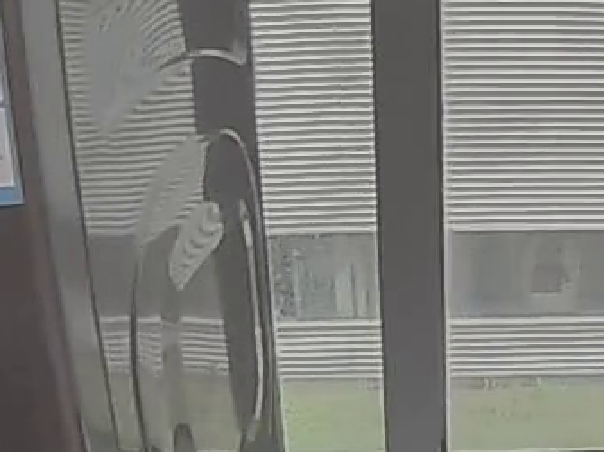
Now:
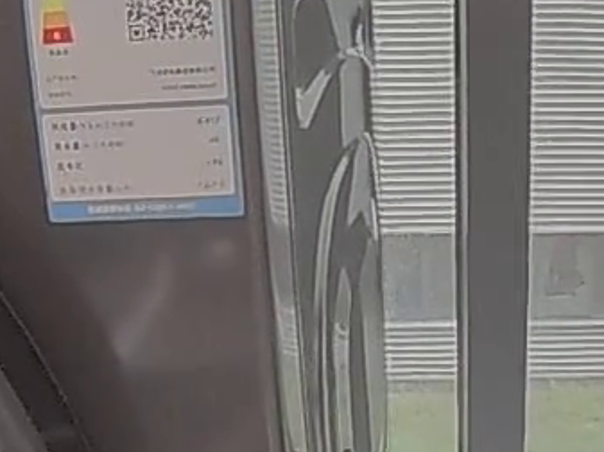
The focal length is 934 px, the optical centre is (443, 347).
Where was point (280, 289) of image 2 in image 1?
[66, 275]
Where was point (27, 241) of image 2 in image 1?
out of view
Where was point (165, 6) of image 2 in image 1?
out of view
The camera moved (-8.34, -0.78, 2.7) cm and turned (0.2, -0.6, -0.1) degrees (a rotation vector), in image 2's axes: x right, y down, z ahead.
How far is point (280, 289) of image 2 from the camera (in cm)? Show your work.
In image 1: (66, 275)
Lens distortion: too large to triangulate
Depth by eye ≈ 31.1 cm
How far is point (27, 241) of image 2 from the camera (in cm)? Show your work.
In image 1: out of view, so can't triangulate
Depth by eye ≈ 29.6 cm
